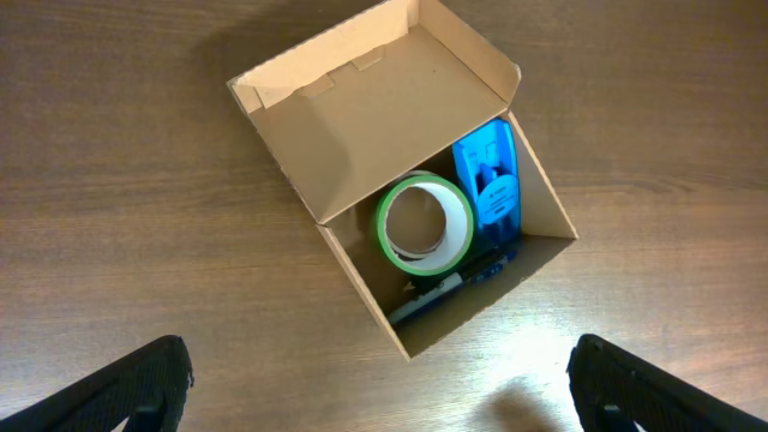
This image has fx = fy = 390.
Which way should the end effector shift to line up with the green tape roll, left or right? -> right
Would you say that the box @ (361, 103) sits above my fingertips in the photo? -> yes
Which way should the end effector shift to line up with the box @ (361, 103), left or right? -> left
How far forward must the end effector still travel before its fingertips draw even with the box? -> around 11.4 inches
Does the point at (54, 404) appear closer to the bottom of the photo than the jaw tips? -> yes
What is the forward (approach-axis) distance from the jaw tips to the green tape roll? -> around 9.5 inches
